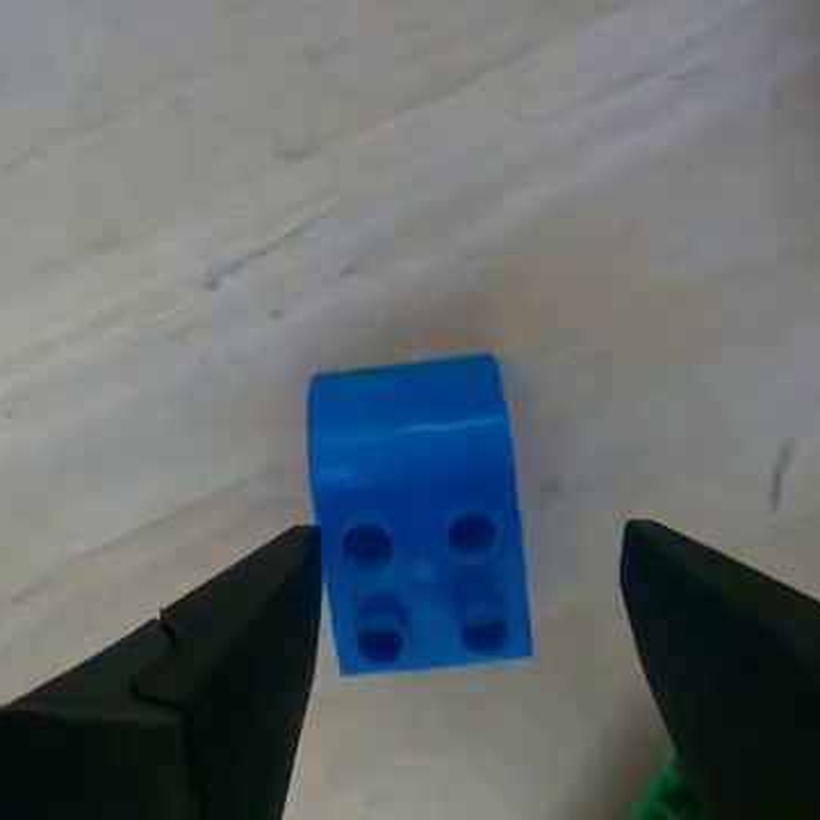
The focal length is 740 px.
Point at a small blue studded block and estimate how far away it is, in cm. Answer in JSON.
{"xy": [413, 547], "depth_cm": 11.0}
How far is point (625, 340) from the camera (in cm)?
13.0
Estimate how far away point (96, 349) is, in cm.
13.6
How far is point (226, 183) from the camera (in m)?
0.128
